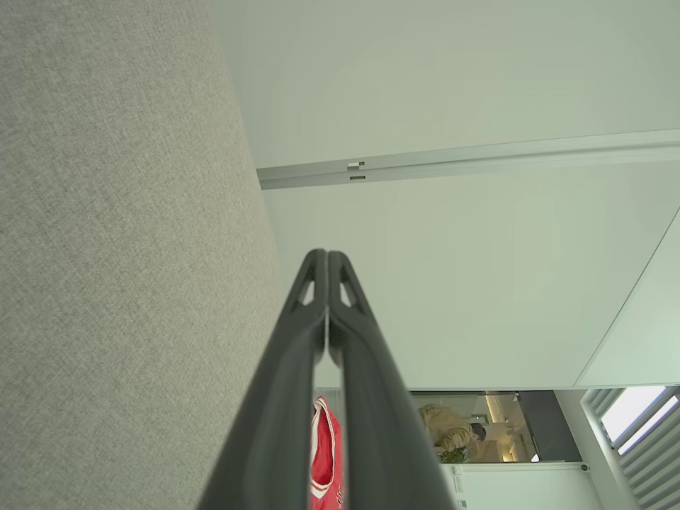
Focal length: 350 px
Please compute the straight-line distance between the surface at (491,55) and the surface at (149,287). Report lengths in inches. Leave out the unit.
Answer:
27.0
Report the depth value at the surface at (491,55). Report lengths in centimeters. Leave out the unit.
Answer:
61.9
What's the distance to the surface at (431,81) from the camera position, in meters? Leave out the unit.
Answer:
0.642
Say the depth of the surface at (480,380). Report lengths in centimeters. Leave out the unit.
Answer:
124.6
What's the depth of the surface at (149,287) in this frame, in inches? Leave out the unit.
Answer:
7.4
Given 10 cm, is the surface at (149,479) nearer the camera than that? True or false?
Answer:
False.
